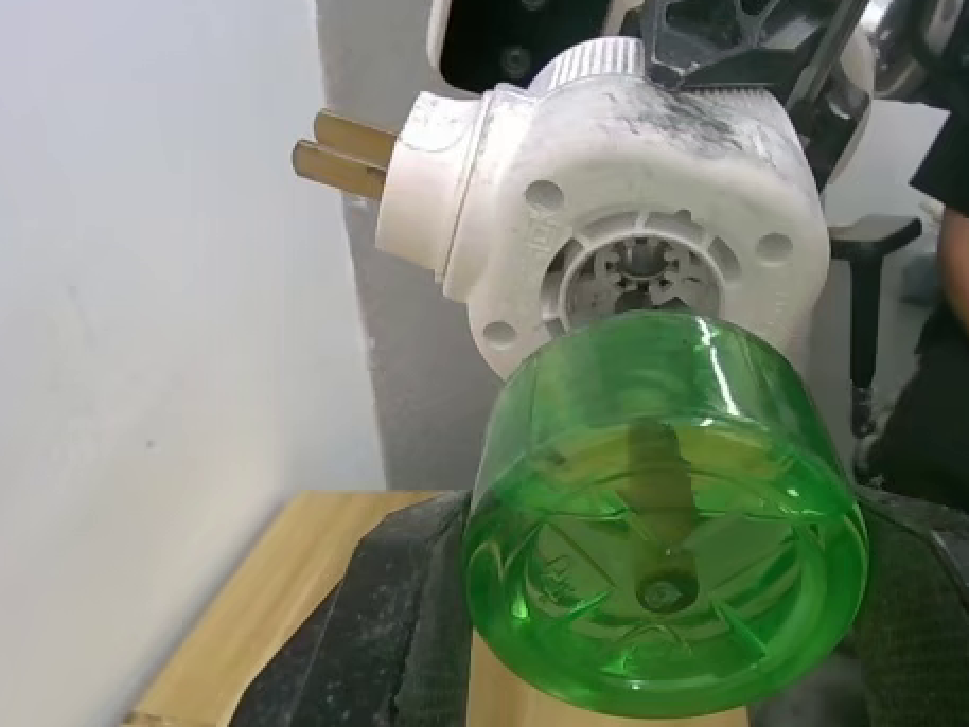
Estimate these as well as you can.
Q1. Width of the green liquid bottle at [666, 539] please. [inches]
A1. About 1.5 in, judging by the image.

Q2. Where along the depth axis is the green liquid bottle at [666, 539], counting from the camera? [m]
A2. The green liquid bottle at [666, 539] sits about 0.088 m away.

